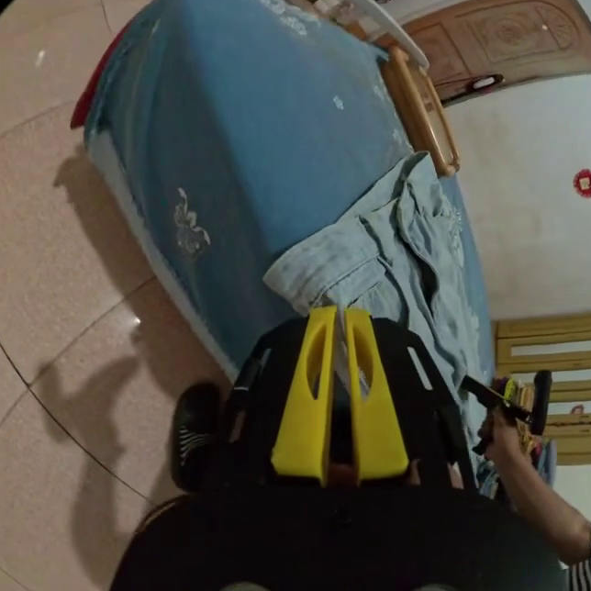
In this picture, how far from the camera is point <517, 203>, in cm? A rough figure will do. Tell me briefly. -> 207 centimeters from the camera.
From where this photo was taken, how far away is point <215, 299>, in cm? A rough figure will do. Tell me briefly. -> Roughly 42 centimeters.
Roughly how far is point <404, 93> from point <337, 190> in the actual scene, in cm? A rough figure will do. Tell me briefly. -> About 52 centimeters, straight-line.
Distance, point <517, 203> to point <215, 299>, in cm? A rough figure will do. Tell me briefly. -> ~322 centimeters
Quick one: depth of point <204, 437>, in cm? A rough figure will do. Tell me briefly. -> About 67 centimeters from the camera.
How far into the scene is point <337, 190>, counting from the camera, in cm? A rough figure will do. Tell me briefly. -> It's 34 centimeters away.
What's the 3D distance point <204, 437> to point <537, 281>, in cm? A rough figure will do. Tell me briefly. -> My estimate is 368 centimeters.
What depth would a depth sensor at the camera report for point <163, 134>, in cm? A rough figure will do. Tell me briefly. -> About 29 centimeters from the camera.
